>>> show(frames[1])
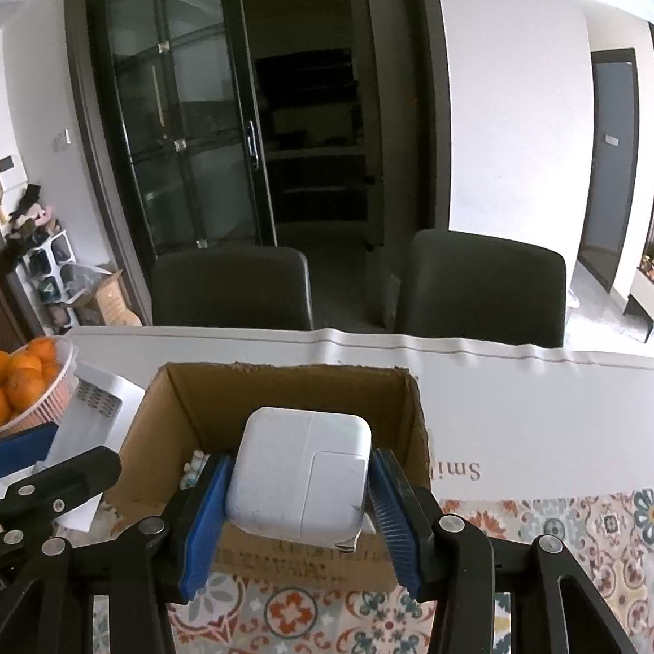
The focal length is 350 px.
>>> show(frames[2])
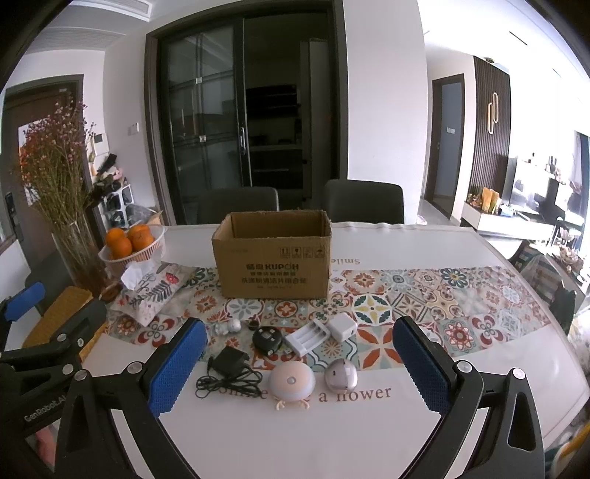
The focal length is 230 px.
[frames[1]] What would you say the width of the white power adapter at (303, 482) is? Best guess: 4.2 cm.
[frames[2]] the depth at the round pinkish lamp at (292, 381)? Depth: 29.4 cm.
